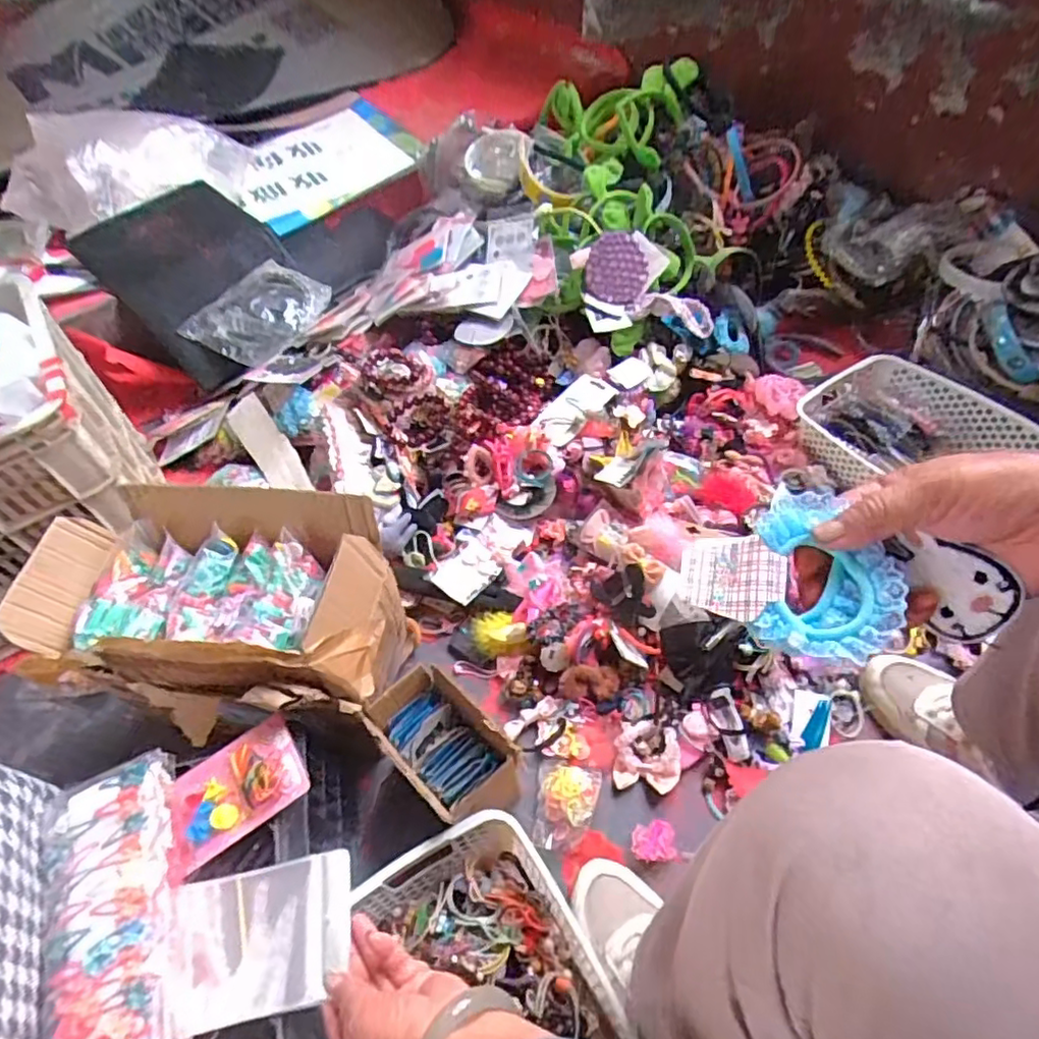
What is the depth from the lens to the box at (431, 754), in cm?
65.1
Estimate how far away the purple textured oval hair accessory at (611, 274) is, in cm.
94.2
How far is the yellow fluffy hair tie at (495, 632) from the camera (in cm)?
76.6
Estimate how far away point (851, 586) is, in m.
0.300
